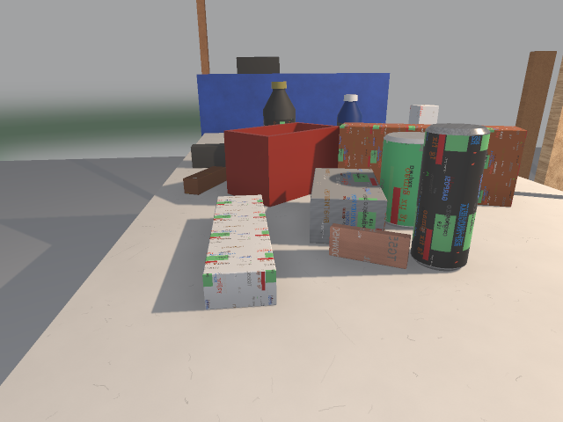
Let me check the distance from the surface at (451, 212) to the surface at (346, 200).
approx. 10.6cm

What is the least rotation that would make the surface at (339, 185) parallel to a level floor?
approx. 0°

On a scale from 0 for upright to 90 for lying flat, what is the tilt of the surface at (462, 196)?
approx. 0°

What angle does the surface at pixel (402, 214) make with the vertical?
approx. 0°

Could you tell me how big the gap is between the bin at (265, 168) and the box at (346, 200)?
approx. 3.4cm

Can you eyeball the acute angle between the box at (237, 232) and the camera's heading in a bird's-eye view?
approx. 6°

